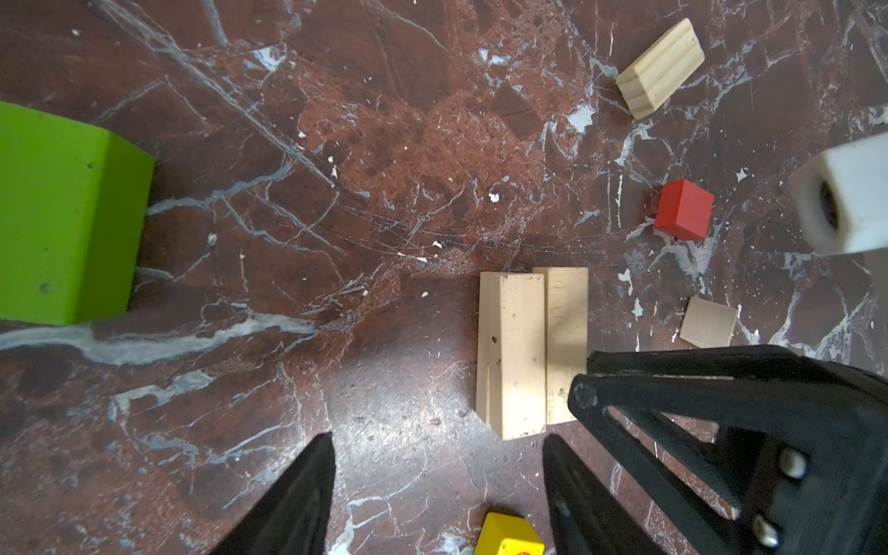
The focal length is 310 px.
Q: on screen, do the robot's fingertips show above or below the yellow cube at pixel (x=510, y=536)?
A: above
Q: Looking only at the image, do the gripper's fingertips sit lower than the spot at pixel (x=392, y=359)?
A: yes
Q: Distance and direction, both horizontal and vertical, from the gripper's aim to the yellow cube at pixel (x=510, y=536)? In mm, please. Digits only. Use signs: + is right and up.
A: [38, -104]
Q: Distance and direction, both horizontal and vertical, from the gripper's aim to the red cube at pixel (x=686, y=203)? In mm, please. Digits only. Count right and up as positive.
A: [163, 36]
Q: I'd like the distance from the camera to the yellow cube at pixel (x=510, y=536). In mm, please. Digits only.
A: 167
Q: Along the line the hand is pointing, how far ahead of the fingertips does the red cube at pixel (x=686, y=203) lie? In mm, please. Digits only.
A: 140
